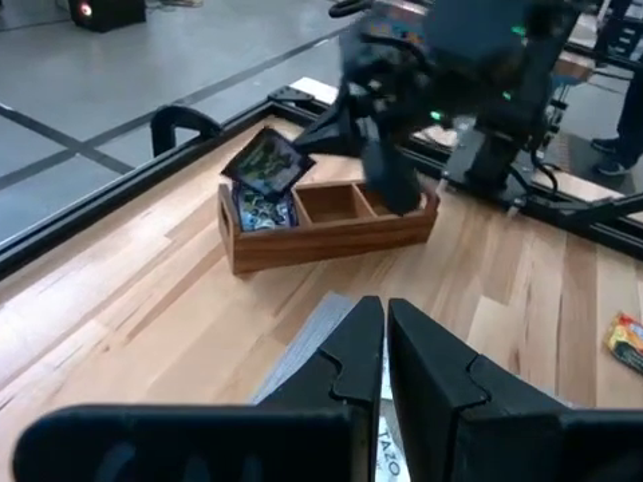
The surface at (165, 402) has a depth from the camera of 35.2 centimeters.
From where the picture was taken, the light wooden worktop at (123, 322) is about 40.2 centimeters away.
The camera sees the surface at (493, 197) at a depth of 62.1 centimeters.
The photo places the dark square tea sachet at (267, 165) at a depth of 42.8 centimeters.
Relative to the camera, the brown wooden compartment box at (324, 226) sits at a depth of 46.8 centimeters.
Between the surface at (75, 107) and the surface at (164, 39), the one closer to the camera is the surface at (75, 107).
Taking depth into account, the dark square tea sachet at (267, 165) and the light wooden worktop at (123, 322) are 19.5 centimeters apart.
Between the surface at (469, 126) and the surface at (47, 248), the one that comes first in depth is the surface at (47, 248).
